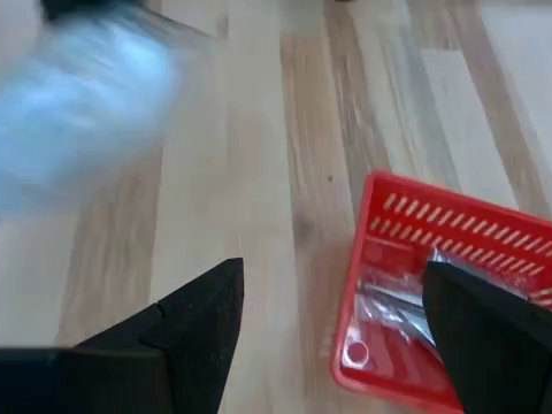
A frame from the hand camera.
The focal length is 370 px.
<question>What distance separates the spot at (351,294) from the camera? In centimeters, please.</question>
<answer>17 centimeters</answer>
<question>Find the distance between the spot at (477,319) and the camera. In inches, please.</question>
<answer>3 inches</answer>
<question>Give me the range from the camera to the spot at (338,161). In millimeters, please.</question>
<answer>275 millimeters</answer>
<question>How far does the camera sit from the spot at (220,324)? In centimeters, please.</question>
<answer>8 centimeters</answer>
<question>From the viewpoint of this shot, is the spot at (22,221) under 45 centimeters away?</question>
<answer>Yes</answer>
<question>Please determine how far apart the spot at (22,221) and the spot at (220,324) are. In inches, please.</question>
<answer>8 inches</answer>
